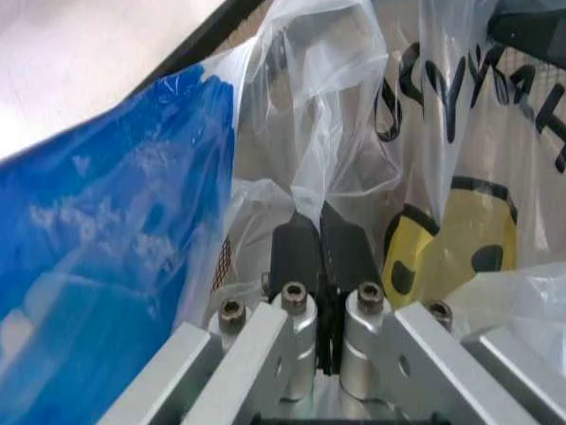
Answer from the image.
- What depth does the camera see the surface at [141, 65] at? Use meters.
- 0.409 meters
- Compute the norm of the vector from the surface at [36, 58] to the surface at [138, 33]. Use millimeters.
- 113 millimeters
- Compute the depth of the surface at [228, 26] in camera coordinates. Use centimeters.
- 49.7 centimeters
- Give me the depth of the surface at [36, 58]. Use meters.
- 0.299 meters
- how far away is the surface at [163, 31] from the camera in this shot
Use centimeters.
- 40.5 centimeters
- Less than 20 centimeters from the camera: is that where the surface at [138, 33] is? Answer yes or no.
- no
